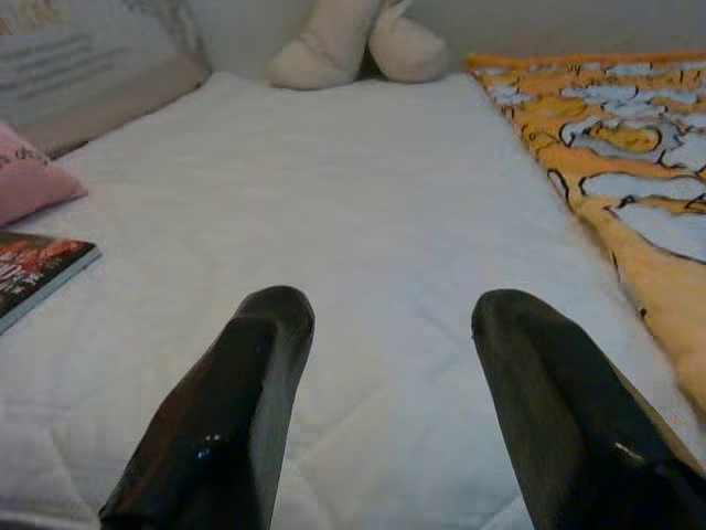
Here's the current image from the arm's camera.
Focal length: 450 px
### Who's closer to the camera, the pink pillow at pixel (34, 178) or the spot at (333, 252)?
In the comparison between the pink pillow at pixel (34, 178) and the spot at (333, 252), the closer to the camera is the spot at (333, 252).

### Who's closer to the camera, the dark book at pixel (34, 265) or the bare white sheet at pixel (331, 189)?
In the comparison between the dark book at pixel (34, 265) and the bare white sheet at pixel (331, 189), the closer to the camera is the dark book.

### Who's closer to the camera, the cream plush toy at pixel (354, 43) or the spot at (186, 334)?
In the comparison between the cream plush toy at pixel (354, 43) and the spot at (186, 334), the closer to the camera is the spot at (186, 334).

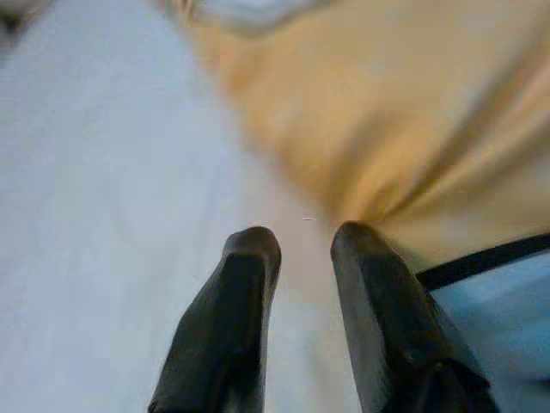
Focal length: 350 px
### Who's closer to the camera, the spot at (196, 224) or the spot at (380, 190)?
In the comparison between the spot at (196, 224) and the spot at (380, 190), the closer to the camera is the spot at (380, 190).

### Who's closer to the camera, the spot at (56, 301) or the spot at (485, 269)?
In the comparison between the spot at (56, 301) and the spot at (485, 269), the closer to the camera is the spot at (485, 269).

